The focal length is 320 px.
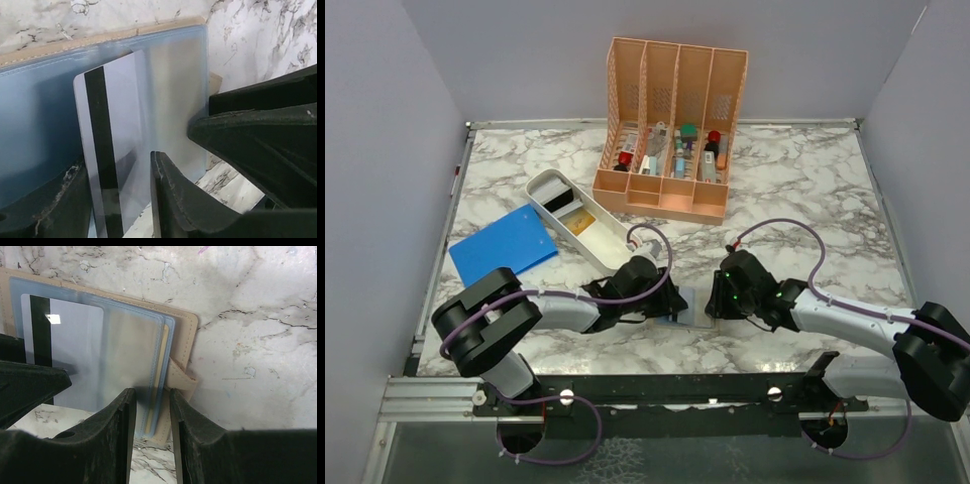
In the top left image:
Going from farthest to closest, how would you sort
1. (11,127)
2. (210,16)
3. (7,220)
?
(210,16) > (11,127) > (7,220)

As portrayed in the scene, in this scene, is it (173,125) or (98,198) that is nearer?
(98,198)

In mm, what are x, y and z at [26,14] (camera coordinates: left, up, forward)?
(51, 41, 119)

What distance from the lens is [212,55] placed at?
21.3 centimetres

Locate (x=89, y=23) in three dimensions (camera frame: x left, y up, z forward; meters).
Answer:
(0.031, 0.043, 0.140)

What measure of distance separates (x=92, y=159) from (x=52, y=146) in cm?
2.0

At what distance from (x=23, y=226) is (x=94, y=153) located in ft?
0.218

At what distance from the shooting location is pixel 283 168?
0.549 ft

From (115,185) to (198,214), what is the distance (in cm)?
7.4

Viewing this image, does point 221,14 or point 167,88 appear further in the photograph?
point 221,14

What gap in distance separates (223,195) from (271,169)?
0.100m

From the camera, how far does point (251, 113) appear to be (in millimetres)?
167

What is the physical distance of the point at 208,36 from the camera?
0.672 ft

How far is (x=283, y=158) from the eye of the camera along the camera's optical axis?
0.162 meters

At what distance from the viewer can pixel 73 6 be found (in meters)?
0.133

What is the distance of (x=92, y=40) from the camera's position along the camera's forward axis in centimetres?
14.2

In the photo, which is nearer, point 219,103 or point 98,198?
point 98,198

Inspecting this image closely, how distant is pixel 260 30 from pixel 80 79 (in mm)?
184

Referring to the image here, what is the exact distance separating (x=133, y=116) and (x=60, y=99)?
3.5 centimetres

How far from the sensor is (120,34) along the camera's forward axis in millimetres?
153

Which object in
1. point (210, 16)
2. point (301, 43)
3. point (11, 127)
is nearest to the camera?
point (11, 127)

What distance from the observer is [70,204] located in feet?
0.288

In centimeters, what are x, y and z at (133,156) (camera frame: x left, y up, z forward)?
(1.3, -1.8, 15.4)
